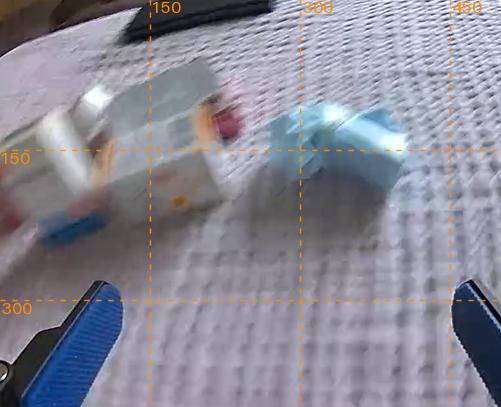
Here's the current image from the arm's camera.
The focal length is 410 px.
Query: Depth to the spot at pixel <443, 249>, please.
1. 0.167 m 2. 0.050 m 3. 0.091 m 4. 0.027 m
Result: 1
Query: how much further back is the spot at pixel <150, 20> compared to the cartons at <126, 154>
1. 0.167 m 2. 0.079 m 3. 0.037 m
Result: 1
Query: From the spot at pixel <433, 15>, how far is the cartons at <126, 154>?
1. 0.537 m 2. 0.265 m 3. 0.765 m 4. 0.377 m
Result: 2
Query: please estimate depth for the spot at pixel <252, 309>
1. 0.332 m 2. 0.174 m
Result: 2
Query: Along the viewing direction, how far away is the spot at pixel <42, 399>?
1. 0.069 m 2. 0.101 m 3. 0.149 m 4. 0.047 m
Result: 1
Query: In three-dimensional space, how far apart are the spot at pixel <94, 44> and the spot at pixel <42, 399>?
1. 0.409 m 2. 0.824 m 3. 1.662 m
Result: 1
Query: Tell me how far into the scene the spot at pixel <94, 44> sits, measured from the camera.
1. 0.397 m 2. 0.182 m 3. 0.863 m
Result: 1
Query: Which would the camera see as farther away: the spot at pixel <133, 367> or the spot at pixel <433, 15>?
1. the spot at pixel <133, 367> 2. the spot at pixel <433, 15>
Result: 2
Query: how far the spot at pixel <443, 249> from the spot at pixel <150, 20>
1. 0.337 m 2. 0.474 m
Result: 1
